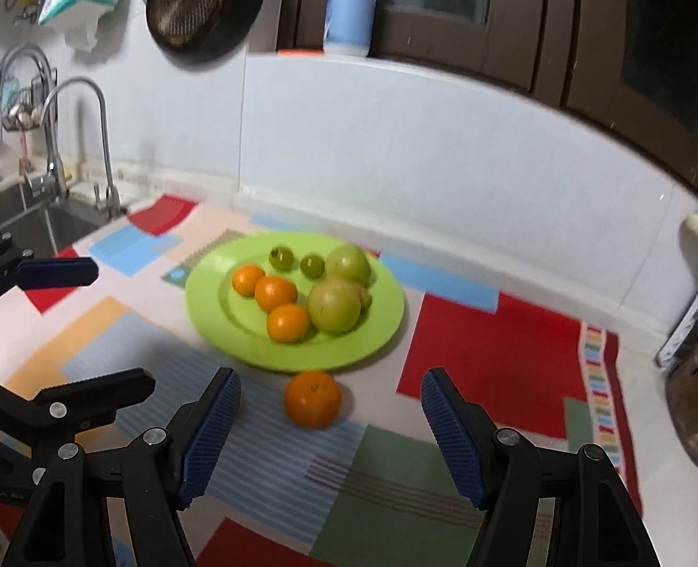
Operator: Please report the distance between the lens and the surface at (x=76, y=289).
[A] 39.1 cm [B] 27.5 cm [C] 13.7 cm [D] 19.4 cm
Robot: B
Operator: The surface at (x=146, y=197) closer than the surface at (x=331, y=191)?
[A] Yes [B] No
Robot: B
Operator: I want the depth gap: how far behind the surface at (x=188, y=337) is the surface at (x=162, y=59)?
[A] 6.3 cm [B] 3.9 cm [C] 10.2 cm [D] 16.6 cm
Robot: C
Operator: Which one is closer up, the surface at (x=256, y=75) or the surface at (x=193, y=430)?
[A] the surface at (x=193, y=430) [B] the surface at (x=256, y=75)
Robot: A
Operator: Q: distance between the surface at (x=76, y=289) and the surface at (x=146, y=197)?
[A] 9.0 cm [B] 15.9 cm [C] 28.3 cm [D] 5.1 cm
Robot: C
